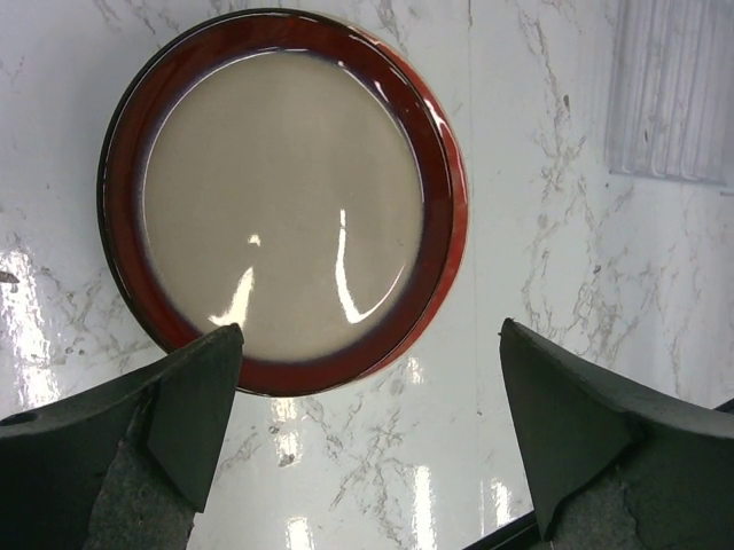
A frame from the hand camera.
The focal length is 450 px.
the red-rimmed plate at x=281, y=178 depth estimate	25.0 cm.
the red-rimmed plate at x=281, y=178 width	21.0 cm.
